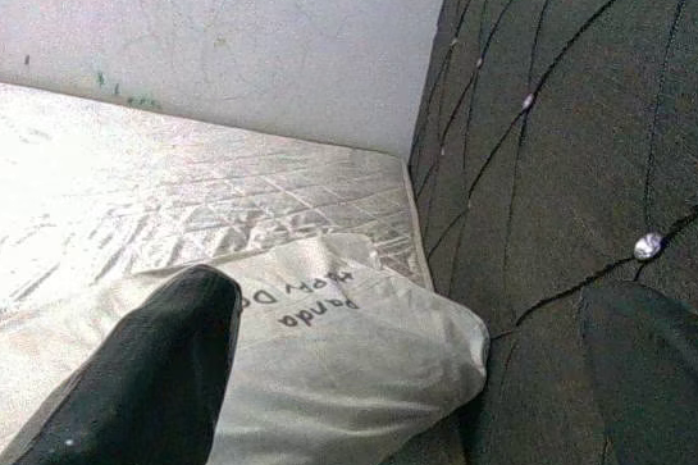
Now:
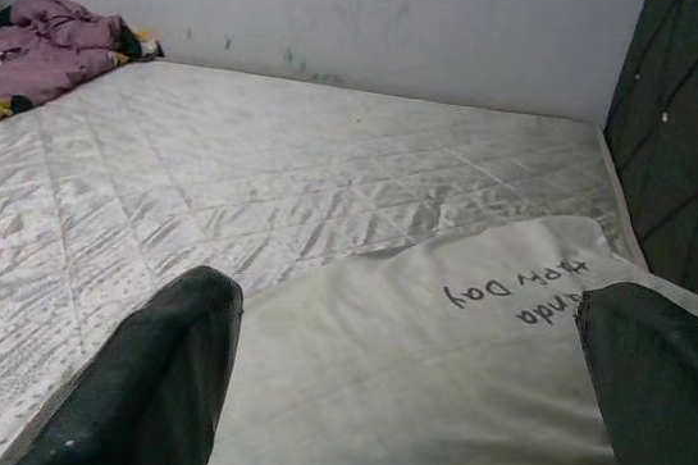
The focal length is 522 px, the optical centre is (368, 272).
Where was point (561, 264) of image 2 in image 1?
[328, 274]
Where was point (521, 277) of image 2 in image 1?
[289, 286]
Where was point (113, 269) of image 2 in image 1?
out of view
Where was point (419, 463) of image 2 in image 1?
hidden
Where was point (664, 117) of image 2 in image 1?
[442, 151]
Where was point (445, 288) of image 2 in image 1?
hidden
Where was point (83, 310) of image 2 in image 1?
out of view
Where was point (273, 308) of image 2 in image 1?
[31, 326]
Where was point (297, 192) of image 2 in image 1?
[98, 217]
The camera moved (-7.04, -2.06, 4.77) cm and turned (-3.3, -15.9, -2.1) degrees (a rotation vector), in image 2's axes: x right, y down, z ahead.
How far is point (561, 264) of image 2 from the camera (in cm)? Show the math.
Same point in image 1: (328, 274)
Lens distortion: small
Corrected for the turn = (328, 274) rotated by (3.3, 15.9, 2.1) degrees = (475, 245)
Parallax in x = 475 - 561 = -86 px
Pixels from centre = 475 - 368 = 107 px
Depth = (focal length * move right - pixels from centre * move ahead) / parallax = (522 * (-7.04) - 107 * 4.77) / (-86) = (-3674.88 - 510.39) / (-86) = -4185.27 / (-86) = 48.7 cm
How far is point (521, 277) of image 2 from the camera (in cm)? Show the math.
Same point in image 1: (289, 286)
Lens distortion: small
Corrected for the turn = (289, 286) rotated by (3.3, 15.9, 2.1) degrees = (435, 256)
Parallax in x = 435 - 521 = -86 px
Pixels from centre = 435 - 368 = 67 px
Depth = (focal length * move right - pixels from centre * move ahead) / parallax = (522 * (-7.04) - 67 * 4.77) / (-86) = (-3674.88 - 319.59) / (-86) = -3994.47 / (-86) = 46.4 cm
